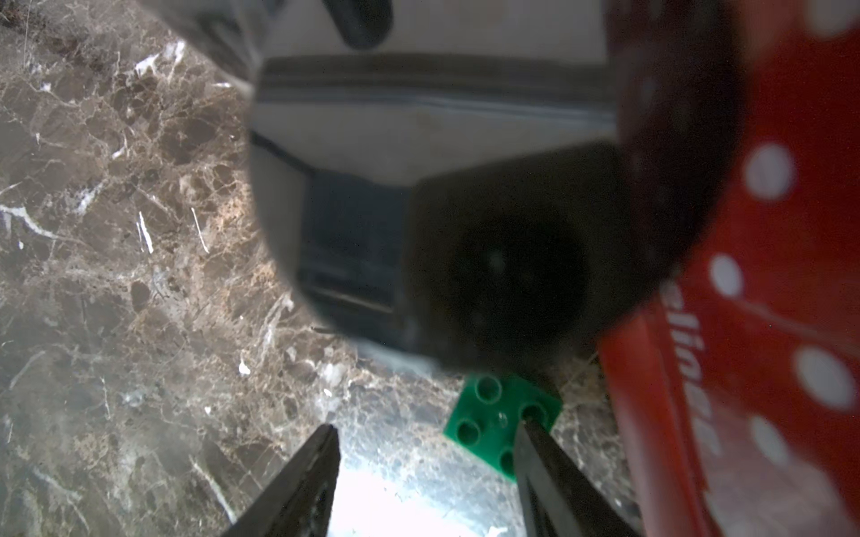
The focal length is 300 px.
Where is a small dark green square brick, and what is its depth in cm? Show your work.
Pixel: (497, 401)
Edge pixels: (474, 454), (525, 380)
Span in pixels = √((525 − 474)² + (454 − 380)²) = 90 px
Actual span ≈ 3.1 cm
Distance = focal length × actual span / span in pixels = 300 × 3.1 / 90 = 10.3 cm
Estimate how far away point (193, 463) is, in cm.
16.2
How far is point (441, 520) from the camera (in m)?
0.13
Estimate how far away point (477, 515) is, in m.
0.12
